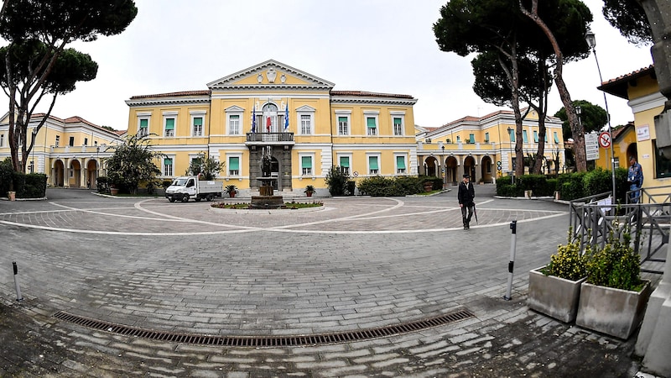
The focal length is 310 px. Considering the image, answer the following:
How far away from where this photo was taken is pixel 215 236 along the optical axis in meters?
9.07

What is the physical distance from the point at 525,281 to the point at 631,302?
5.92ft

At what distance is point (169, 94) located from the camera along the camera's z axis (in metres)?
33.1

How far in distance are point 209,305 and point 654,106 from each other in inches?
635

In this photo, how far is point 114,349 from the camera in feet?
10.1

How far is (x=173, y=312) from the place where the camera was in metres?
3.96

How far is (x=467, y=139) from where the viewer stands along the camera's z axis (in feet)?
166

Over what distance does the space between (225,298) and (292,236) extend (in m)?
4.67

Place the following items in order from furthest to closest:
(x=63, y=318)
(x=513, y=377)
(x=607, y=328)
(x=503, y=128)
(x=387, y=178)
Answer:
1. (x=503, y=128)
2. (x=387, y=178)
3. (x=63, y=318)
4. (x=607, y=328)
5. (x=513, y=377)

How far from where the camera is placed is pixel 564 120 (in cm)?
5703

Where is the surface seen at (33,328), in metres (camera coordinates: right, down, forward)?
(-3.41, 1.57, 3.54)

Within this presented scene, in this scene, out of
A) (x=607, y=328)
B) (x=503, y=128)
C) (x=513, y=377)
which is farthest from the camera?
(x=503, y=128)

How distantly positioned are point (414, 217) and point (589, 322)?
937 cm

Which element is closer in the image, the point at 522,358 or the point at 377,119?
the point at 522,358

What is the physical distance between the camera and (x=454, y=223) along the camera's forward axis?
1117 centimetres

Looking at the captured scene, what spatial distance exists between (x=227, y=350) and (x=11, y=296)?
3.75 m

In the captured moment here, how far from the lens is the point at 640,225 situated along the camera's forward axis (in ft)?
14.8

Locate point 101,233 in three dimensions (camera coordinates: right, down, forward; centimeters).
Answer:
(-688, 132, 920)

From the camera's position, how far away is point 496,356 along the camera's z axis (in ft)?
9.46

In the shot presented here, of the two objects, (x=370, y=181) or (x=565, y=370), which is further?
(x=370, y=181)

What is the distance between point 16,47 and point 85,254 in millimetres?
25907

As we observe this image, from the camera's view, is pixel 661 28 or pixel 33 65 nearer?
pixel 661 28

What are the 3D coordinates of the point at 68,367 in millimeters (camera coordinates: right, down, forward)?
(-2382, 1589, 2787)
